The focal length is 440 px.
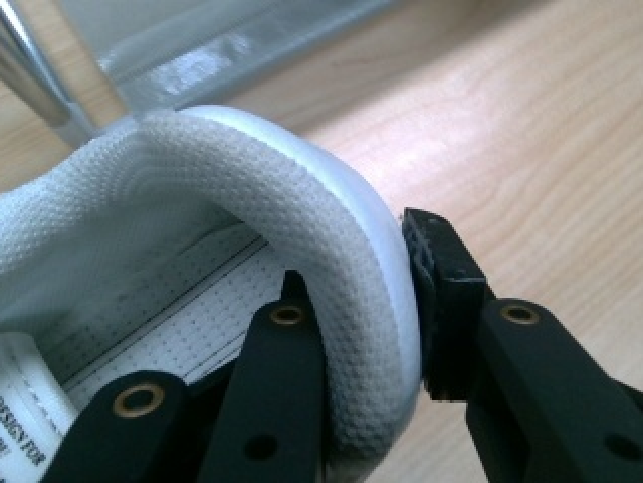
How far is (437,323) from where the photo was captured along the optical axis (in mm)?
75

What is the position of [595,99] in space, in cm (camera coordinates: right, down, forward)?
(14.6, -7.5, 22.6)

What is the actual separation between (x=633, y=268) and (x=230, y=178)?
0.21 metres

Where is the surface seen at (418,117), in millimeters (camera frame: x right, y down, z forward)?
(48, -61, 213)

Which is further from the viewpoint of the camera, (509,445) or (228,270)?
(228,270)

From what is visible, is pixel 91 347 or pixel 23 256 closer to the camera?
pixel 23 256

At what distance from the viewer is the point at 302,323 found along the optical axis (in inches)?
2.94

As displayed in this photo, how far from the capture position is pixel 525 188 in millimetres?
209

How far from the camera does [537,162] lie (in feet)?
0.70

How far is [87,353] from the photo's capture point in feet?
0.42

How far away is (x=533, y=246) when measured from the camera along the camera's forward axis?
20.1cm

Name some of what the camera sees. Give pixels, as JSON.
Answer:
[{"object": "white knit-collared sneaker", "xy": [209, 232]}]

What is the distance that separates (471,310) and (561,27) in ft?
0.76

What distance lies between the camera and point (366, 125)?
0.21 meters

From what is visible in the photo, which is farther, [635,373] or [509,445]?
[635,373]

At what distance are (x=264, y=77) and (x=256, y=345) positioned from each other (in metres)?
0.17

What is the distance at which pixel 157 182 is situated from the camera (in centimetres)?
7.6
